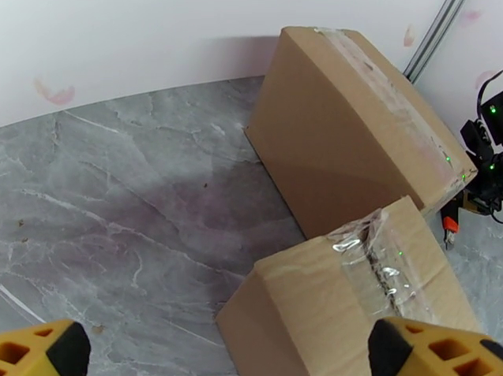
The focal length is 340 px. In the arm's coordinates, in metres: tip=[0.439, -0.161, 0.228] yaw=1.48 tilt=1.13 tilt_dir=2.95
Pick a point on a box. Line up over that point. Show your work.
Box: at (347, 139)
Spot straight below the gripper: (182, 372)
Gap right in the picture ≈ 0.121 m
Gap up in the picture ≈ 0.182 m
Picture right, in the arm's axes = (cos(yaw), sin(yaw)) = (cos(1.48), sin(1.48)) = (0.091, 0.996)
Picture up, in the arm's axes = (-sin(yaw), cos(yaw)) = (-0.996, 0.091)
Move = gap right * picture right + gap up * picture up = 0.121 * (0.091, 0.996) + 0.182 * (-0.996, 0.091) = (-0.170, 0.137) m
Target = tip + move = (0.439, -0.161) + (-0.170, 0.137) = (0.269, -0.024) m
Distance to move = sqrt((-0.170)^2 + 0.137^2) = 0.218 m
Lined up before the move (within 0.02 m)? 0.218 >= 0.02, so no
